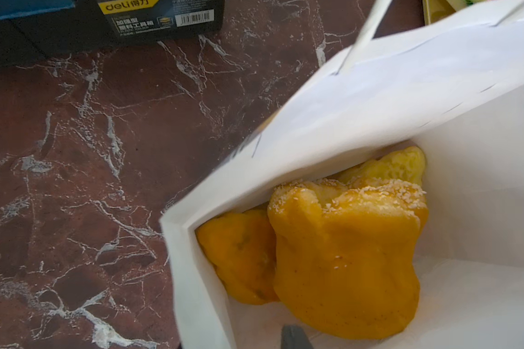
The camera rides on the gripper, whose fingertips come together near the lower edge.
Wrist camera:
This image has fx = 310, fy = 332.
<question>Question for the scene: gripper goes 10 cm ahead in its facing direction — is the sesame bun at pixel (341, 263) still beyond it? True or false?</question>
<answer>False.</answer>
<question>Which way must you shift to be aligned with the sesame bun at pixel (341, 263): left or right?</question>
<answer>right</answer>
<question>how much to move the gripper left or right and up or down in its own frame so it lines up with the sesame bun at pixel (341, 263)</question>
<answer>5.5 cm right, 3.7 cm down.</answer>
